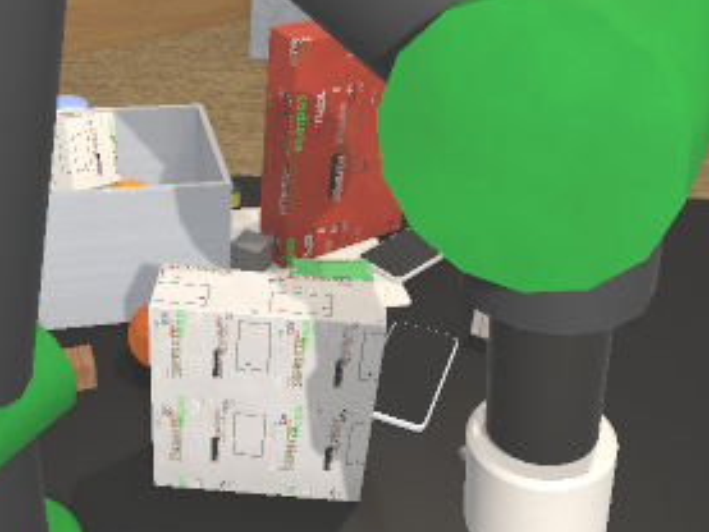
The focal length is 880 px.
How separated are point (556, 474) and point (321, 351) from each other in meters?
0.373

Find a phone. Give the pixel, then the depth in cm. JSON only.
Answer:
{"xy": [400, 257], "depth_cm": 113.3}

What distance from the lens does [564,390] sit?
12.97 inches

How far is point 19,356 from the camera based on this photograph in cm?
54.2

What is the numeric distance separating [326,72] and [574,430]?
703 millimetres

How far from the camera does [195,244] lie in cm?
94.9

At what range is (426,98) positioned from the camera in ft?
0.853

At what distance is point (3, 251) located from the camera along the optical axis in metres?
0.473

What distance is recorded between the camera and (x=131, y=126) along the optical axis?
1055 mm

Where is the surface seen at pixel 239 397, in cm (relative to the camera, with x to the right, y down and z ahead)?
(-9.7, 11.0, 73.6)

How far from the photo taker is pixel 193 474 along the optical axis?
78.9 centimetres

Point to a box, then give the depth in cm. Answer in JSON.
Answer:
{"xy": [321, 149], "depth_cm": 103.3}

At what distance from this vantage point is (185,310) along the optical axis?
0.684 metres

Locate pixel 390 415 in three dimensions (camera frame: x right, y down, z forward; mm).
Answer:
(35, 151, 895)
